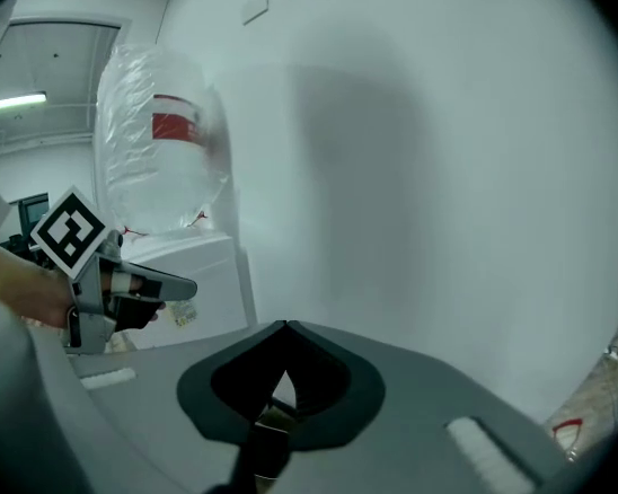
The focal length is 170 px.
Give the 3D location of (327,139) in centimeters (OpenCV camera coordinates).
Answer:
(3.2, -17.1, 24.3)

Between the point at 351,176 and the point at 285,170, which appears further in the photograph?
the point at 285,170

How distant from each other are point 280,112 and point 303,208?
0.189 m

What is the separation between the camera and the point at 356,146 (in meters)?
0.227

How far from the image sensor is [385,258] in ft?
0.844

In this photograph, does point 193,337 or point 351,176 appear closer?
point 351,176

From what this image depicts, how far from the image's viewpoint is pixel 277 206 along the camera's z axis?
1.067 ft

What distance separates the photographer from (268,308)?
428 millimetres

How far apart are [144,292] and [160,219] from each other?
0.229m

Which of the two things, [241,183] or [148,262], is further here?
[241,183]

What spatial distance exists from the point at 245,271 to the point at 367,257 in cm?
30.3

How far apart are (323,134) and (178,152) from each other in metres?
0.276

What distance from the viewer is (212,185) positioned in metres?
0.337

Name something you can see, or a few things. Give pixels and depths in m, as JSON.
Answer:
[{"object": "jug", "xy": [157, 142], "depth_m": 0.208}]

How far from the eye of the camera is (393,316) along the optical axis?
274mm

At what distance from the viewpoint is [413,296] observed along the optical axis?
0.819 feet

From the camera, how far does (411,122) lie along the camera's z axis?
0.183 metres

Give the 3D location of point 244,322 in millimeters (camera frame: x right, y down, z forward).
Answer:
(-175, 208, 427)
